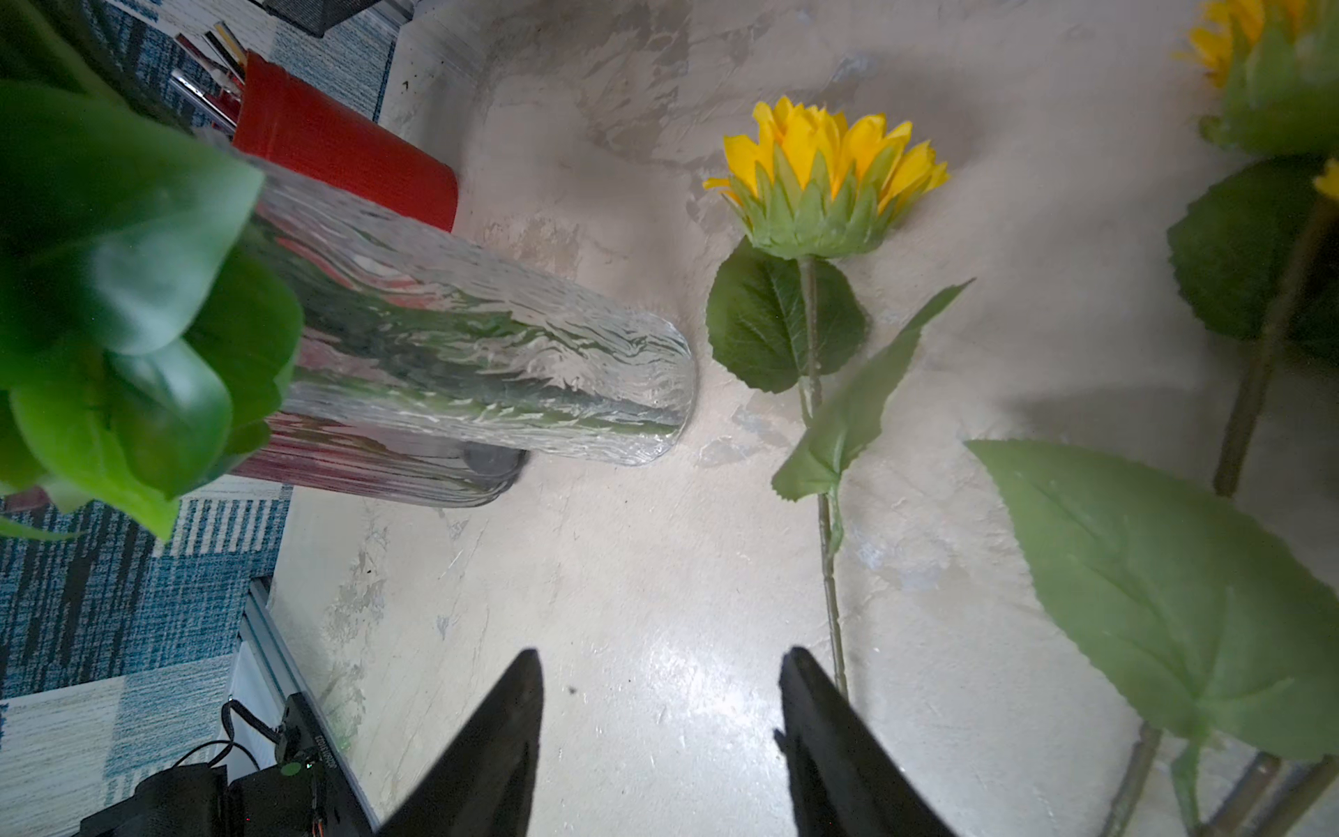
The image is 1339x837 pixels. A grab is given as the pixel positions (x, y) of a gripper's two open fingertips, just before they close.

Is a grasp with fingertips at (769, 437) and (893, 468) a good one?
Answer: Yes

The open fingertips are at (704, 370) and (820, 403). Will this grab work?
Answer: No

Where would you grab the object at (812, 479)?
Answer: [[765, 421], [909, 466]]

